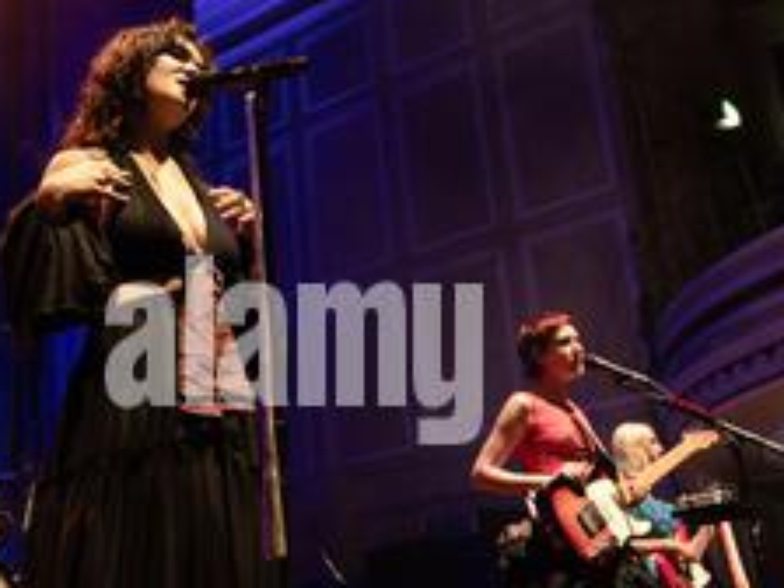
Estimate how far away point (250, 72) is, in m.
2.00
